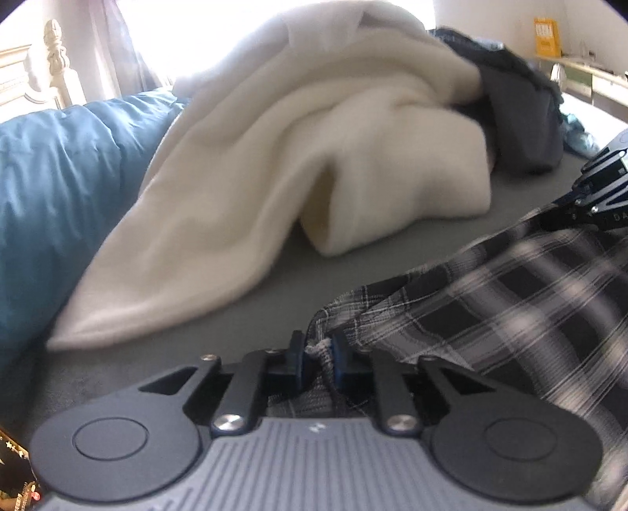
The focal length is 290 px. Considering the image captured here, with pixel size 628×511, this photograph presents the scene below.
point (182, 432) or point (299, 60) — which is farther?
point (299, 60)

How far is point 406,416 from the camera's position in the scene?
62 mm

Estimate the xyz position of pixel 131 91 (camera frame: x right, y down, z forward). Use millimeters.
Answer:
(-832, -792, 957)

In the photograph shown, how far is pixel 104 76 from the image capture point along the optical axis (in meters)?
0.852

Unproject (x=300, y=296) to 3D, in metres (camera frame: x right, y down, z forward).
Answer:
(-0.011, 0.020, 0.198)

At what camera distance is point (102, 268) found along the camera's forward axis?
233 millimetres

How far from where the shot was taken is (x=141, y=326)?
192mm

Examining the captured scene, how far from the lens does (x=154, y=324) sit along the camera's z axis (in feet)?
0.635

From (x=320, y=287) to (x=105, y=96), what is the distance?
139.3 centimetres

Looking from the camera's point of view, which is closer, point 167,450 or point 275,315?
point 167,450

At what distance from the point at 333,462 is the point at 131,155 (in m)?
0.394

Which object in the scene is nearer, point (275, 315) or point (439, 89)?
point (275, 315)

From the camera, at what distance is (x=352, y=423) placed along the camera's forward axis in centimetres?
6.1

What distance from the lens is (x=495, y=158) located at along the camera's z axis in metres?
0.255

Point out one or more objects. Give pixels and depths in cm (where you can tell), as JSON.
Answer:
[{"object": "white headboard", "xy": [64, 84]}, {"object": "blue duvet", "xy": [59, 177]}, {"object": "black-and-white plaid garment", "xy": [491, 307]}, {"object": "cream fleece blanket", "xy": [294, 157]}, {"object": "grey bed sheet", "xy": [243, 311], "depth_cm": 19.8}]

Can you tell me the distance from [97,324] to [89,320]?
0.016m

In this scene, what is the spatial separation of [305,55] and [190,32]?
5.374ft

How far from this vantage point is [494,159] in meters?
0.256
